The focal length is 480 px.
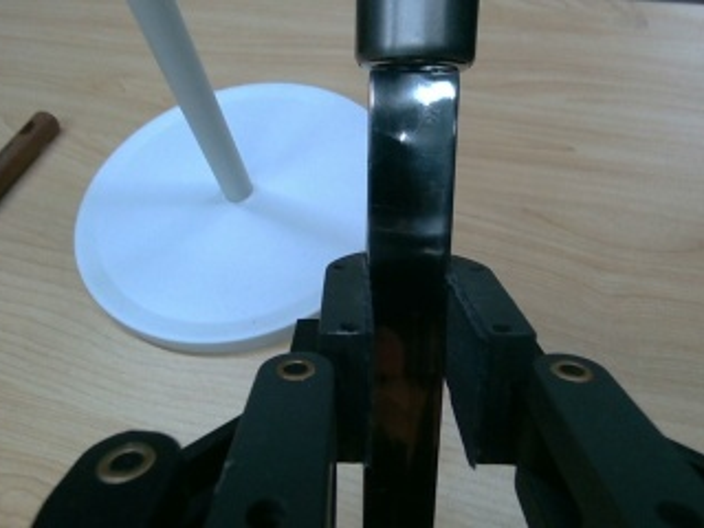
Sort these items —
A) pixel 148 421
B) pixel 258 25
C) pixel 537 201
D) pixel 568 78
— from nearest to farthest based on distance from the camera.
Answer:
pixel 148 421
pixel 537 201
pixel 568 78
pixel 258 25

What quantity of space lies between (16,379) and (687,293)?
1.178ft

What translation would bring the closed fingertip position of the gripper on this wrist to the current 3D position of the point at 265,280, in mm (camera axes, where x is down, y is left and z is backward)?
(3, 59, -153)

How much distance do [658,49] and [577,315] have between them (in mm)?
239

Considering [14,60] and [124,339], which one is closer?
[124,339]

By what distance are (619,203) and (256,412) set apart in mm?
280

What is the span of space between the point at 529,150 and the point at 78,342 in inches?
11.59

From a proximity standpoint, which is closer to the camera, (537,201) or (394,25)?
(394,25)

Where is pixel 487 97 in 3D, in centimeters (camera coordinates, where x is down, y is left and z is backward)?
(-11.8, -9.7, -33.8)

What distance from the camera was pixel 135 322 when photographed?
260 mm

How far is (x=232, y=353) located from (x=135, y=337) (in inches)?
2.28

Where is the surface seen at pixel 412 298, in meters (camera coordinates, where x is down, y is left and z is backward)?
(0.006, -0.011, -0.090)

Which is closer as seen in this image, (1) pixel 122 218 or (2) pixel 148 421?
(2) pixel 148 421

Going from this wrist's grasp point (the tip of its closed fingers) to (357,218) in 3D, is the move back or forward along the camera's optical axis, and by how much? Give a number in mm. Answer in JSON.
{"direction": "forward", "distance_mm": 167}

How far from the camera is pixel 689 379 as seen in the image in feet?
0.72

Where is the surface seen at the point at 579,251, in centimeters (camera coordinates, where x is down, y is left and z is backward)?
(-0.7, -12.7, -26.3)

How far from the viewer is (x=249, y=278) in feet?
0.88

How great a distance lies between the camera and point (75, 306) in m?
0.28

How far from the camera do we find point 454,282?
0.303ft

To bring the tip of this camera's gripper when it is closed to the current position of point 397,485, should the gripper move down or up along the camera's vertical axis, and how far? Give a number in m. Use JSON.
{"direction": "down", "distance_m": 0.036}

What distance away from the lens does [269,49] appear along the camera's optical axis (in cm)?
39.9

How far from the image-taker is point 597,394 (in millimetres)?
64

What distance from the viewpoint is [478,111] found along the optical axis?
0.33 m

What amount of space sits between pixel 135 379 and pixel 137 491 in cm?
22.3

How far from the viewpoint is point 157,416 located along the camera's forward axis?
0.789 ft

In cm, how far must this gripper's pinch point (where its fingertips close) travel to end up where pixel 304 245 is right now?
16.7

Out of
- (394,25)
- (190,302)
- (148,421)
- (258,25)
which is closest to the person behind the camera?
(394,25)
